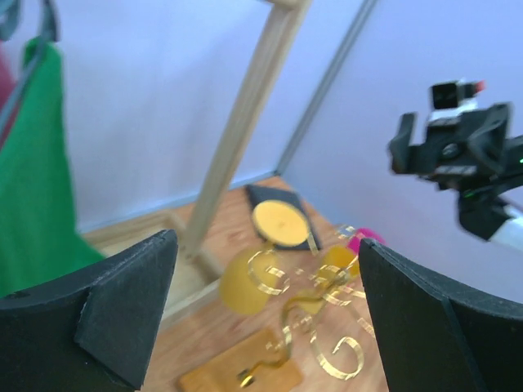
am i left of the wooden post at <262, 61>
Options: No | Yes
No
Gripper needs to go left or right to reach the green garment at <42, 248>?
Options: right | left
left
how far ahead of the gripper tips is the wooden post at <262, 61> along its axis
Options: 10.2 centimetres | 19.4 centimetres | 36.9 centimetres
36.9 centimetres
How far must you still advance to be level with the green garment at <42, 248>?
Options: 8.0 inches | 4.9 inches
4.9 inches
